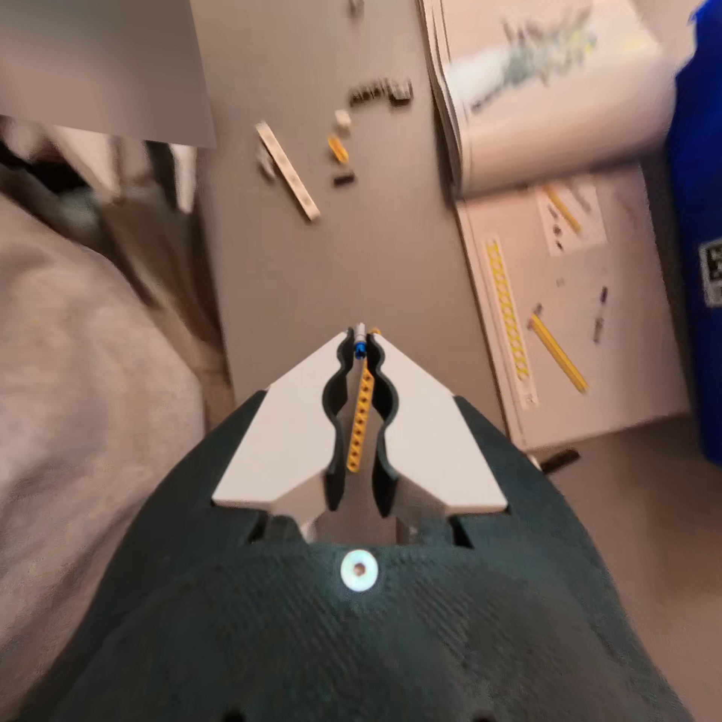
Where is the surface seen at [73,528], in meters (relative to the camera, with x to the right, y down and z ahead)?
(-0.166, 0.096, 0.174)

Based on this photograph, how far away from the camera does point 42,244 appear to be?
0.205 meters

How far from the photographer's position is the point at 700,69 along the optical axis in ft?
0.584

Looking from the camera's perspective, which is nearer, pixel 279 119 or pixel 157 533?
pixel 157 533

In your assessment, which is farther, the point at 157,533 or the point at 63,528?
the point at 63,528

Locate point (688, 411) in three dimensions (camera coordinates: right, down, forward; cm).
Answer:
(23.1, 3.5, 21.4)

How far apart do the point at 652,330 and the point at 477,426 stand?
0.719 feet

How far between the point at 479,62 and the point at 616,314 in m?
0.192

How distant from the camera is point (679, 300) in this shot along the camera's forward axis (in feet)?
0.698

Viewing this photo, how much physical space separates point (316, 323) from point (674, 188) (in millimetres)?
263

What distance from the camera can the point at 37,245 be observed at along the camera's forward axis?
7.93 inches

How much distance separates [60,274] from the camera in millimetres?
203

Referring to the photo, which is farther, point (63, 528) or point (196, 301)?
point (196, 301)

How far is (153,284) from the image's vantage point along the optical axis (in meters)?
0.259

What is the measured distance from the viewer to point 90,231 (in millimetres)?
267

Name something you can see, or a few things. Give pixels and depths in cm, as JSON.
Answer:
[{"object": "open instruction booklet", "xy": [566, 293], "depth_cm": 21.3}, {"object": "blue bin", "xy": [699, 234], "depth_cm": 19.6}]

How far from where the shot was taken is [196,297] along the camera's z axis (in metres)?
0.262

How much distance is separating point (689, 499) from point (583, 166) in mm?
249
